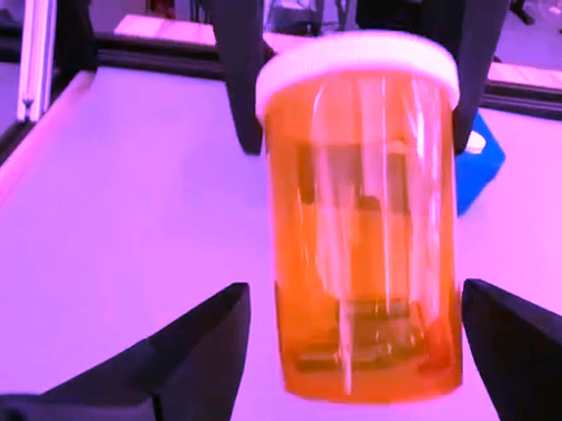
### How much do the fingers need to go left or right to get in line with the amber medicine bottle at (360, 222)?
left 0.4 cm

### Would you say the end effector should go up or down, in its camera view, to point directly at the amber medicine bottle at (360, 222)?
up

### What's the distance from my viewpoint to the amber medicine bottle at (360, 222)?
8.2 cm

